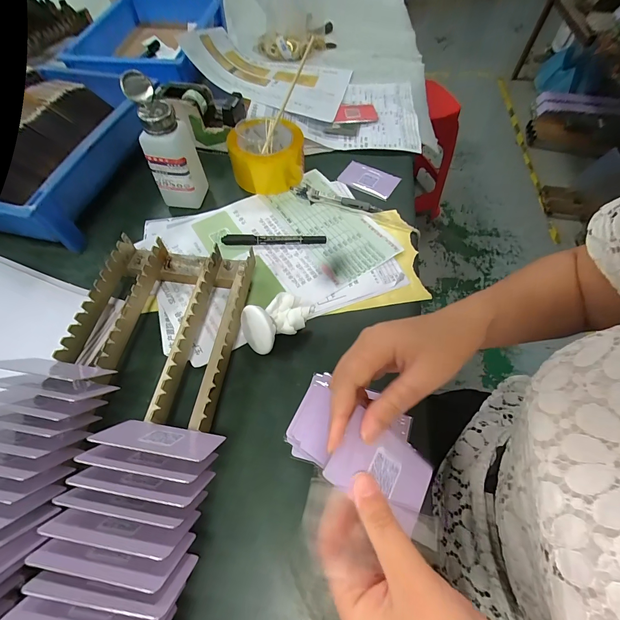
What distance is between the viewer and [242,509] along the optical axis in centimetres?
27.8

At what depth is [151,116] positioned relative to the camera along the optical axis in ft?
1.221

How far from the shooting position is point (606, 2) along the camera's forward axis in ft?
4.506

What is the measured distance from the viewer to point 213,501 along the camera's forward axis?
0.280 meters

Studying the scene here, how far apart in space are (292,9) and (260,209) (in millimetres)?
466

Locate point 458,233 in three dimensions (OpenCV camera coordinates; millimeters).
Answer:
(647, -335, 1400)

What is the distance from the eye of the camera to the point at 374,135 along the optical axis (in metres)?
0.539

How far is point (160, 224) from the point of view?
44.7cm

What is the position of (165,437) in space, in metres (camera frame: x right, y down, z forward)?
(-0.114, 0.100, 0.255)

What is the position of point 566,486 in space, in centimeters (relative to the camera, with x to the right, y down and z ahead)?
(15.3, 10.5, 19.2)

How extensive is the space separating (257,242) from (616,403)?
37.6 cm

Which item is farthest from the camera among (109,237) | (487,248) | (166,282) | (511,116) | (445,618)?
(511,116)

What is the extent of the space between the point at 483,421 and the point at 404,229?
265 millimetres

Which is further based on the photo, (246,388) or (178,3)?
(178,3)

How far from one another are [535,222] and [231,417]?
5.326 feet

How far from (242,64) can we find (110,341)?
0.597 m

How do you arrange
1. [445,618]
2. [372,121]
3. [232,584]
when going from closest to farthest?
[445,618] < [232,584] < [372,121]

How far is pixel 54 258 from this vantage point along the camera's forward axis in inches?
16.62

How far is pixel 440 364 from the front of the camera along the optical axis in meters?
0.227

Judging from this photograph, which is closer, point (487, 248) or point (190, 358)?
point (190, 358)

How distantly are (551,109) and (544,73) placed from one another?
0.257 metres

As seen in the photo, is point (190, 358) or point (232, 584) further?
point (190, 358)

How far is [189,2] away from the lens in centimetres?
63.2
